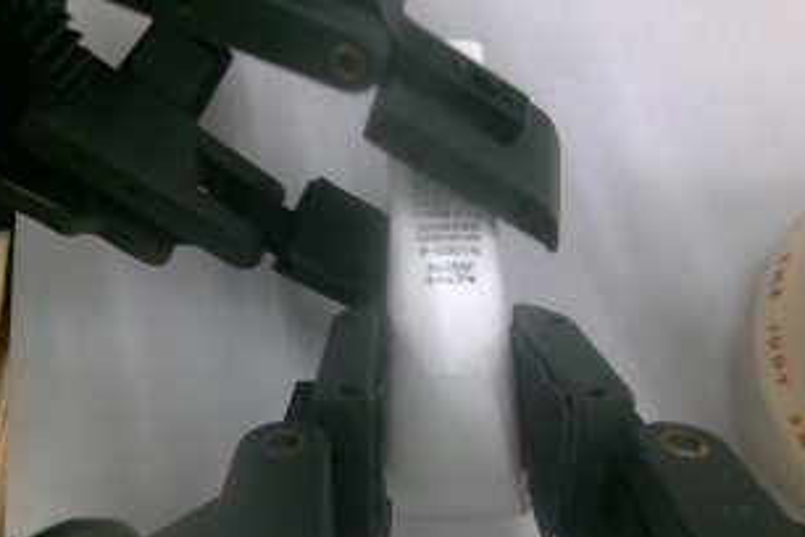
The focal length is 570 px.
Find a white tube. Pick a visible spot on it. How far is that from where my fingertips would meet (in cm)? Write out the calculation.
Where the fingertips would meet: at (441, 348), depth ≈ 11.2 cm
White tube: at (453, 459), depth ≈ 8.0 cm
Forward = object depth − fingertip depth = 8.0 − 11.2 = -3.2 cm
Right of the fingertips ≈ -0.1 cm
Down from the fingertips ≈ 1.3 cm
Total distance = √(forward² + right² + down²) = √((-3.2)² + (-0.1)² + 1.3²) = 3.5 cm
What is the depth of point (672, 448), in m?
0.063
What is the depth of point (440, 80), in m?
0.076
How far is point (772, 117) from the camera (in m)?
0.163
